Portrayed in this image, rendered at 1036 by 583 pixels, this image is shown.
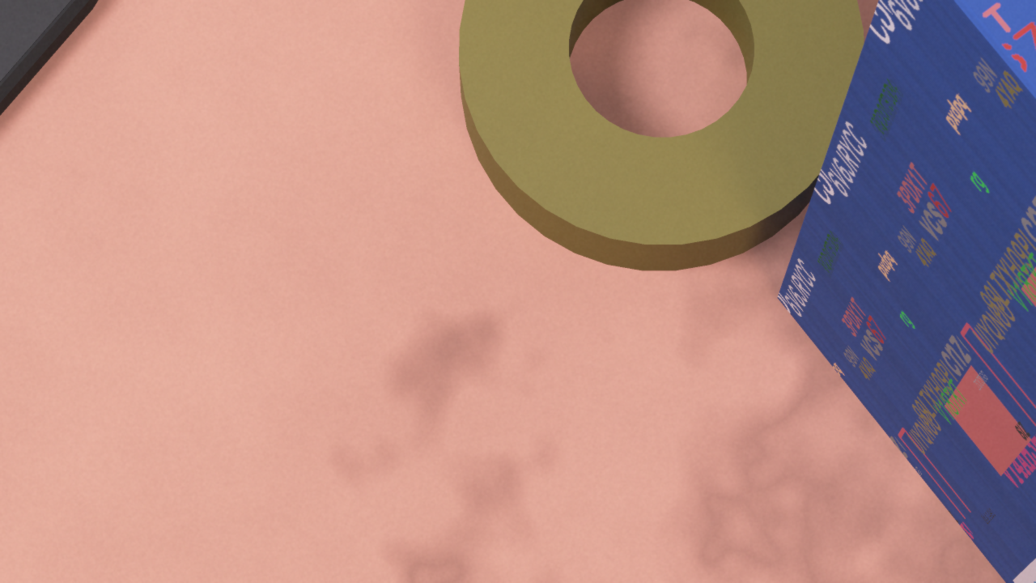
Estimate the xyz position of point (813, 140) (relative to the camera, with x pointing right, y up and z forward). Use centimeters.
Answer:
(5.0, 2.6, 55.9)

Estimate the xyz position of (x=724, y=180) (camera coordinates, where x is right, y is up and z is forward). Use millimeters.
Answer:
(35, 19, 558)

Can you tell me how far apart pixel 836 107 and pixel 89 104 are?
13.2 cm

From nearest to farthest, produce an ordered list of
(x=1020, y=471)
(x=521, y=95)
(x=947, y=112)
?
(x=947, y=112) → (x=1020, y=471) → (x=521, y=95)

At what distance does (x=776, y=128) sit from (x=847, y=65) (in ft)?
0.06

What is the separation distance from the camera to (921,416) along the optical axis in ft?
1.76

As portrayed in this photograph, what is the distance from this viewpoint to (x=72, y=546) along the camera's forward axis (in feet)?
1.85

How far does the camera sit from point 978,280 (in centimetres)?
45.3

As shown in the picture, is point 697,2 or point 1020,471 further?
point 697,2

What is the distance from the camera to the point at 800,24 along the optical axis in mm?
564

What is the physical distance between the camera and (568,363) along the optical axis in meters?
0.57

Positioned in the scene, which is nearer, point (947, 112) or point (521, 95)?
point (947, 112)

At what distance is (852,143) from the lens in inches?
18.28

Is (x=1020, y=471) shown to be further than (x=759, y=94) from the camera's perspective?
No

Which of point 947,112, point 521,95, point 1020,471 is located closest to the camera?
point 947,112

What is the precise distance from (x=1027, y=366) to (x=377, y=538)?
0.473 ft

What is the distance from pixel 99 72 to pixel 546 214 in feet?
0.28

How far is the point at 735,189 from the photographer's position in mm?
557

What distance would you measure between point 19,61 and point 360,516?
3.94 inches

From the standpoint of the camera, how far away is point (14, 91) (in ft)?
1.89

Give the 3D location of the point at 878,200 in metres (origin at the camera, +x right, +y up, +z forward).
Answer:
(0.052, 0.013, 0.472)

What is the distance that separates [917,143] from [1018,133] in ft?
0.13

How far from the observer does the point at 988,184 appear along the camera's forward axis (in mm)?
420
